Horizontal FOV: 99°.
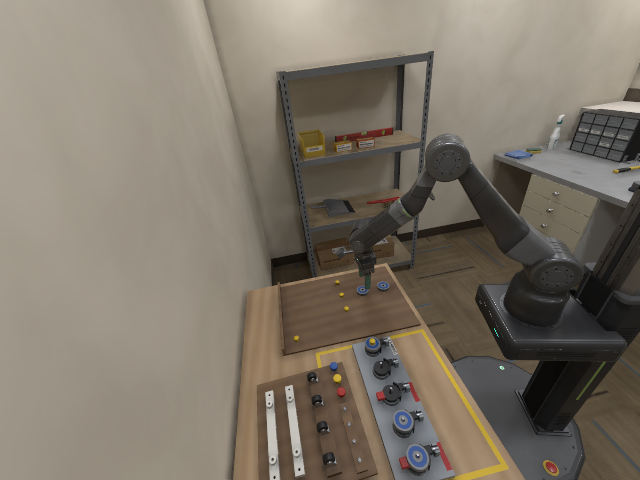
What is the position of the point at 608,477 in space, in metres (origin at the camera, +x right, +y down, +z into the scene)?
(1.228, 1.011, 1.168)

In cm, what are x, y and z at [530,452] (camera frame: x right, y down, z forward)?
(82.0, 82.8, 107.0)

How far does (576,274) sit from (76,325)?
1.027m

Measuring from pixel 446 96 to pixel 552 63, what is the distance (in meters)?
0.872

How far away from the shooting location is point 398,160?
7.641 ft

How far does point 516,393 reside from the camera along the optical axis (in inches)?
49.11

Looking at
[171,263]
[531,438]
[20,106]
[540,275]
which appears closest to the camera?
[20,106]

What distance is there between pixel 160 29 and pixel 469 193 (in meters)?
0.982

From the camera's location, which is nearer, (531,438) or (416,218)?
(531,438)

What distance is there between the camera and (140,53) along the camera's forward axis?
2.082 feet

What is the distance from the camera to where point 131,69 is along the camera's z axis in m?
0.577

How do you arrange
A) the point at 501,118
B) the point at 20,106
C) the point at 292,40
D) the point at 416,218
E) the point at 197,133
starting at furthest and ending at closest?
the point at 501,118
the point at 416,218
the point at 292,40
the point at 197,133
the point at 20,106

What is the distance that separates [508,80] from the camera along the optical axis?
2153mm

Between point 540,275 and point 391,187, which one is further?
point 391,187

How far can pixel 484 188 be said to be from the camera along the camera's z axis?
2.235ft

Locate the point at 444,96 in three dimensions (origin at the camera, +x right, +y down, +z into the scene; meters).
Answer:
(0.967, -1.115, 2.132)

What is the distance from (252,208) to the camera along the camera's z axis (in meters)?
2.025

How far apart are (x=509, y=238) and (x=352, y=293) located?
0.605 meters

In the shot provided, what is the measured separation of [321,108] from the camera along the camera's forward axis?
2.026 meters

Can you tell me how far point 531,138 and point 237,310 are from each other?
112.55 inches

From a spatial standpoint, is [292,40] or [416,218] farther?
[416,218]

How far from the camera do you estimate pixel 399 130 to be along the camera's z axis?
2181 mm

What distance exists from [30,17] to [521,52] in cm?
278.6
